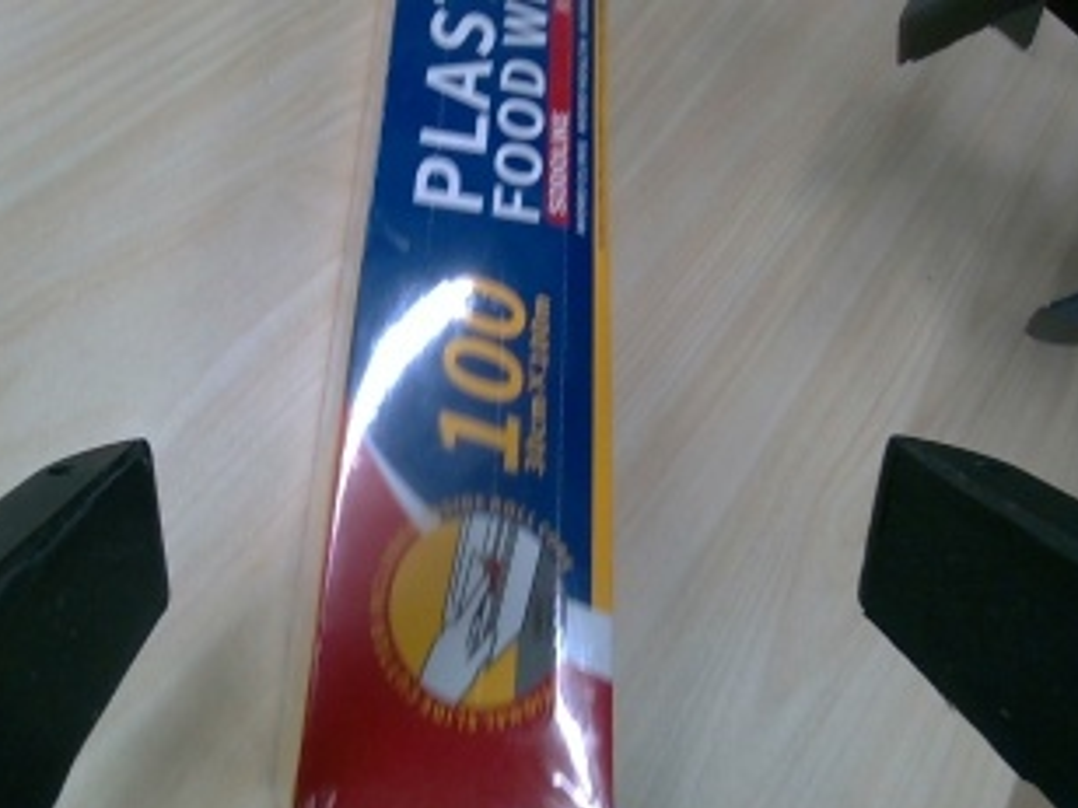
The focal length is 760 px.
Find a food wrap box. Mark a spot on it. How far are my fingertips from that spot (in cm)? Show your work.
Where the fingertips would meet: at (502, 470), depth ≈ 11.4 cm
Food wrap box: at (460, 669), depth ≈ 12.5 cm
Forward = object depth − fingertip depth = 12.5 − 11.4 = 1.1 cm
Right of the fingertips ≈ -0.6 cm
Down from the fingertips ≈ 3.3 cm
Total distance = √(forward² + right² + down²) = √(1.1² + (-0.6)² + 3.3²) = 3.5 cm
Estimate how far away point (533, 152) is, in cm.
15.7
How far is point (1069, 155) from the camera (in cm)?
29.6
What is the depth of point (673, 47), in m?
0.25
